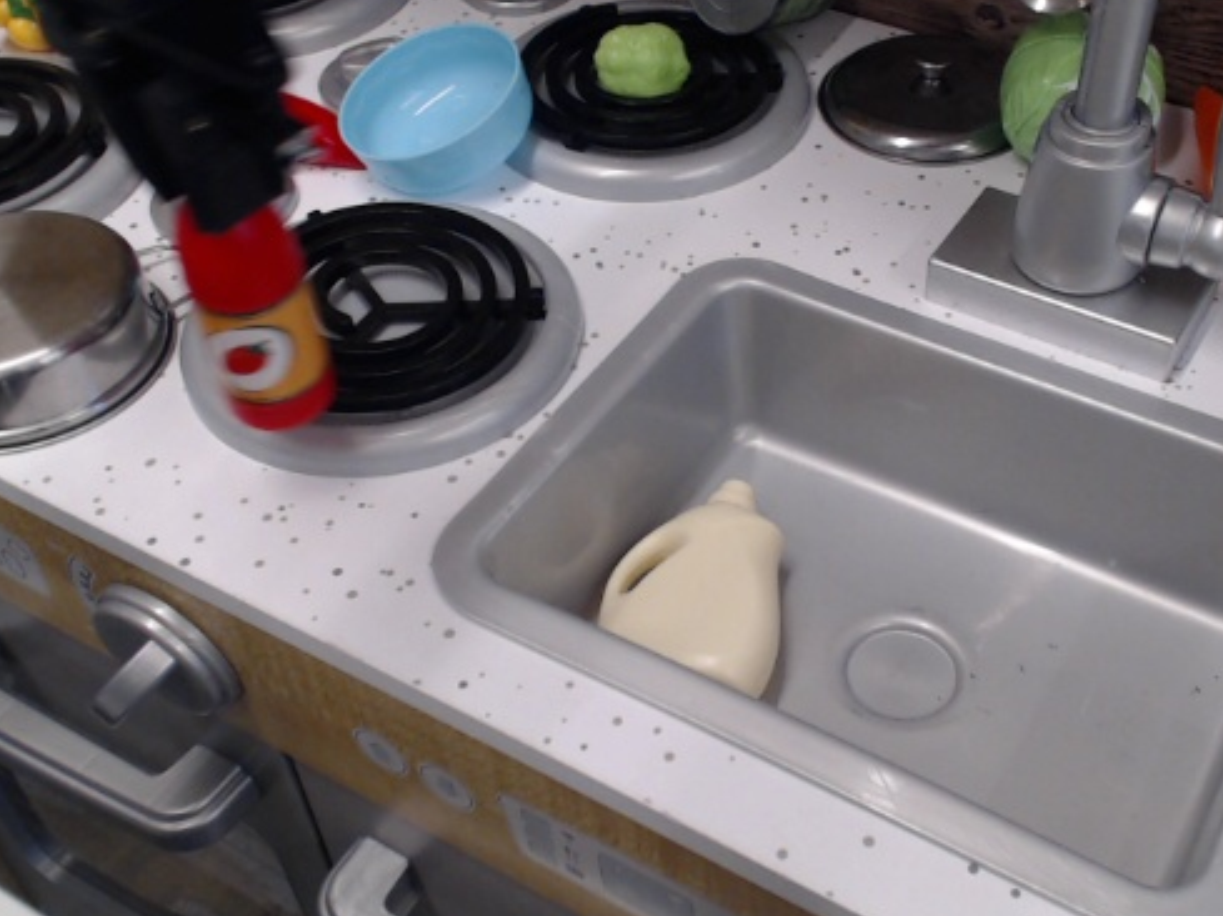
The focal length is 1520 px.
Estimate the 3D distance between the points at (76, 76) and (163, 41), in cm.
5.1
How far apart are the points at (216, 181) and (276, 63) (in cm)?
5.0
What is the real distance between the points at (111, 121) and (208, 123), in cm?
4.0
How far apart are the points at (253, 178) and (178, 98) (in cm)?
4.3
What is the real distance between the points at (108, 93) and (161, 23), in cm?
4.1
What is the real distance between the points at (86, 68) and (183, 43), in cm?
4.5
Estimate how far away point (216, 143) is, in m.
0.370
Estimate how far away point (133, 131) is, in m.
0.392
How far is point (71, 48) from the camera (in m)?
0.371
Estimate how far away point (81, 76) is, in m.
0.379
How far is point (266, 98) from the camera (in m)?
0.346
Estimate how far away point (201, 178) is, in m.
0.374
